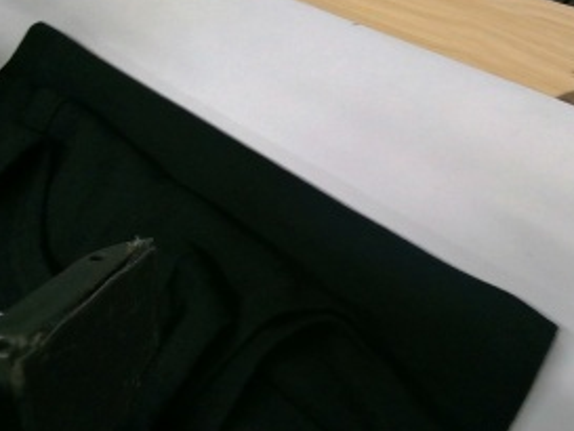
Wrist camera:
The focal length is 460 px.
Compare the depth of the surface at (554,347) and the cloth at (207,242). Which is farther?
The cloth at (207,242) is the farther one.
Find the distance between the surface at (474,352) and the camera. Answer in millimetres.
169 millimeters, roughly.
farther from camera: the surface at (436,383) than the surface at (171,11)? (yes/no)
No
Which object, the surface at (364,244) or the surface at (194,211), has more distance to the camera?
That would be the surface at (194,211).
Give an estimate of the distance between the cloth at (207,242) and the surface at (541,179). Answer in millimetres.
The distance is about 161 millimeters.
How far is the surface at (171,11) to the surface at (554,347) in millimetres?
Somewhere around 321 millimeters.
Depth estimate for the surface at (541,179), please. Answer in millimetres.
203 millimeters from the camera.
